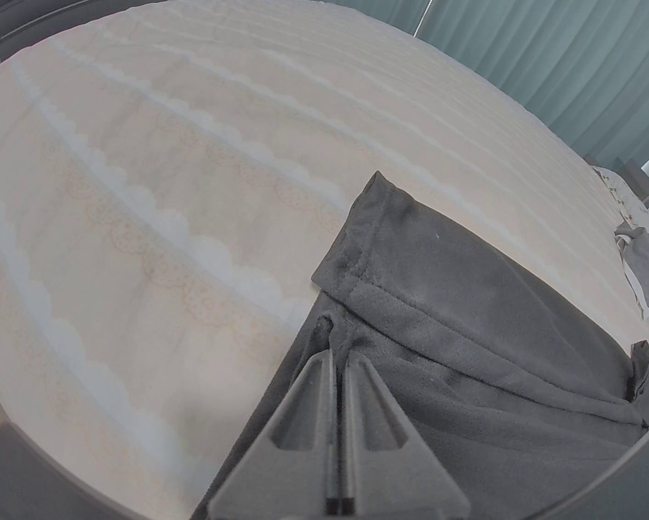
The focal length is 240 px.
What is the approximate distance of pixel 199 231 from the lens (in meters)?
0.12

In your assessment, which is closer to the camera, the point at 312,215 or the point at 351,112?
the point at 312,215

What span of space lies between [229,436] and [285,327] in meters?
0.05

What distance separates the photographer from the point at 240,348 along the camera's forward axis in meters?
0.10

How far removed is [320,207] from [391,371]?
0.10 meters

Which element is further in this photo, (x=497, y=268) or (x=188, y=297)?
(x=497, y=268)

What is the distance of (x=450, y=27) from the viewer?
852mm

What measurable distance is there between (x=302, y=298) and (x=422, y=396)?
72mm

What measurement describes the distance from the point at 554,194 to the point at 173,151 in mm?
516

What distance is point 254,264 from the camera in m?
0.12

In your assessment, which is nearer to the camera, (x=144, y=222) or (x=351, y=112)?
(x=144, y=222)

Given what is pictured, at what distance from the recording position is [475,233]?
0.17m

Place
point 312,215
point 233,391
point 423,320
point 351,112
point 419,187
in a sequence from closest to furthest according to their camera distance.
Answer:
1. point 233,391
2. point 423,320
3. point 312,215
4. point 419,187
5. point 351,112

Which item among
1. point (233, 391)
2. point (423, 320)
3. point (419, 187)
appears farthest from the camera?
point (419, 187)

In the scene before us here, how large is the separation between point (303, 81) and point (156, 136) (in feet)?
0.54

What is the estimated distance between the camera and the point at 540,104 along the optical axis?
88.9cm

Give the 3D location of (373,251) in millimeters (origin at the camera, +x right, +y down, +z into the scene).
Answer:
(25, -4, 122)

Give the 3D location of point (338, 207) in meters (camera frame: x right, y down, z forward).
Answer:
(0.009, -0.033, 0.147)

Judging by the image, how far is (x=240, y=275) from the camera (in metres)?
0.11

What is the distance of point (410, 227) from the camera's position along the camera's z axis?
13.9 centimetres

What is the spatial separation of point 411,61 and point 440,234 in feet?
1.74

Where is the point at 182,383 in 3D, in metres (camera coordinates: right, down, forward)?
(-0.056, 0.049, 0.082)

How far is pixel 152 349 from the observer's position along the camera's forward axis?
8.4cm
